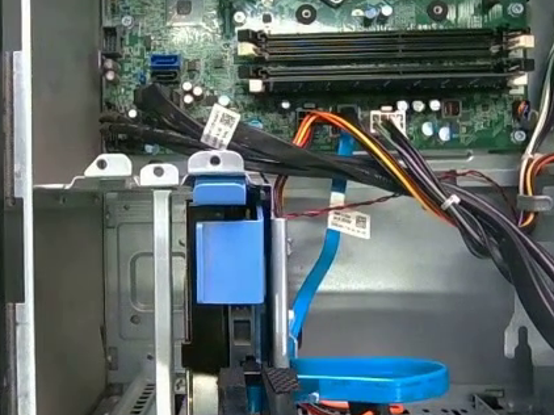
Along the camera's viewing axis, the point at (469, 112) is 12 inches out.
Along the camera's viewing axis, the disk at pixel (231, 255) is 7 inches out.
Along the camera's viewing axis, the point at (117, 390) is 12 inches out.
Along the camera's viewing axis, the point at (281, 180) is 10 inches out.
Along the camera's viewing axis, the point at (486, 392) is 13 inches out.
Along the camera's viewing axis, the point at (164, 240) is 7 inches out.
